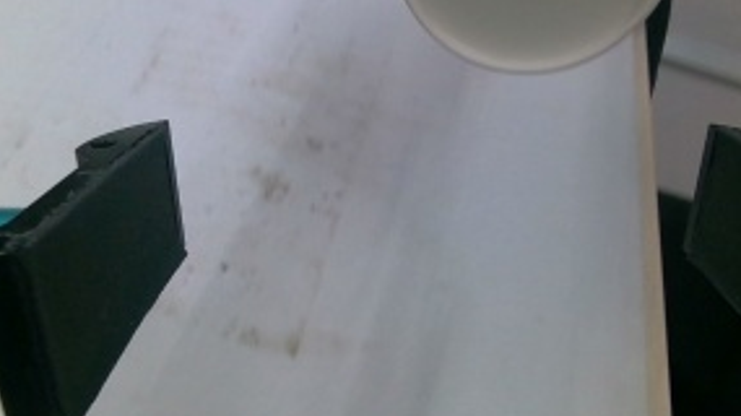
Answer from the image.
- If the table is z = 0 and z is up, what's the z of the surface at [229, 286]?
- about 0.0 cm
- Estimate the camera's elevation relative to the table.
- about 22.9 cm
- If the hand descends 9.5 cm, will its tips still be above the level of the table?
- yep
